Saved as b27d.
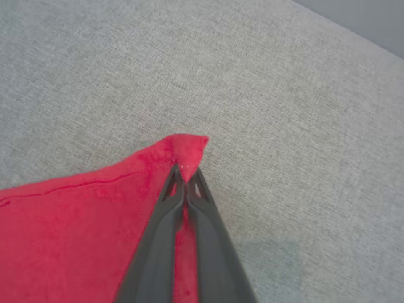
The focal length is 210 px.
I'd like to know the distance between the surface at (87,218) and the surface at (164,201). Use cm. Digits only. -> 7.0
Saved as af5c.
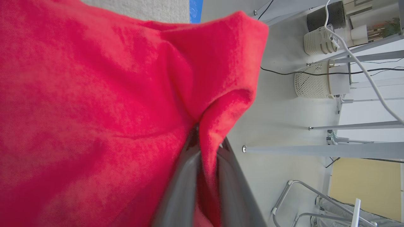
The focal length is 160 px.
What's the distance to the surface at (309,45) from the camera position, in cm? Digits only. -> 131.2
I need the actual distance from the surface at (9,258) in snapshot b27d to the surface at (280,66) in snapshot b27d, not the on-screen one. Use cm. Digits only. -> 22.0
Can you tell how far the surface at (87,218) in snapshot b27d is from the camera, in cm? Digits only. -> 11.6
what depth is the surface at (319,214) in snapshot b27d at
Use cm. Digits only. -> 14.4
